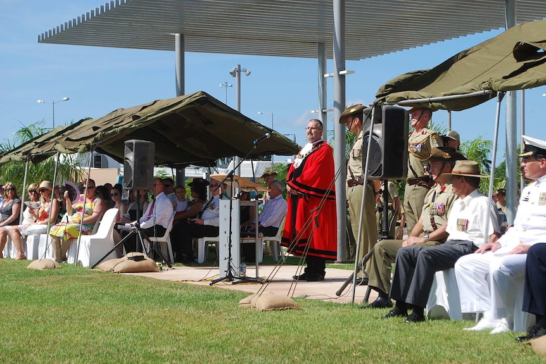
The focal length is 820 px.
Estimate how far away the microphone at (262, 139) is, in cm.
989.8
